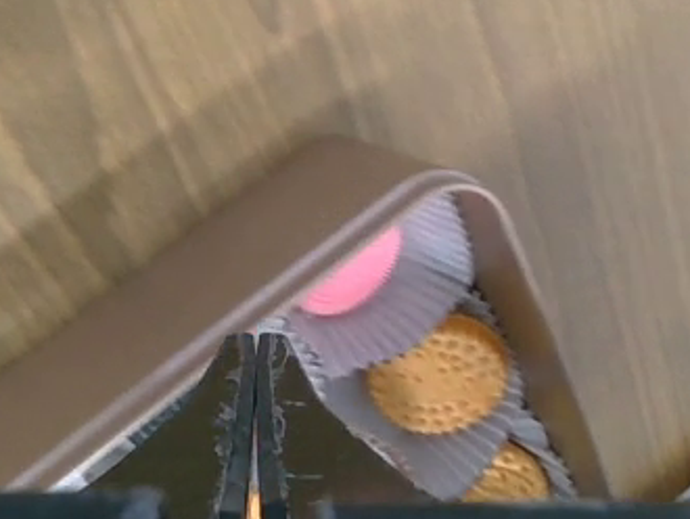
the orange cookie @ <446, 386> distance from viewpoint ... 10.5 inches.
the orange cookie @ <446, 386> physical width ... 1.7 inches.
depth to the pink cookie @ <352, 294> ... 9.5 inches.
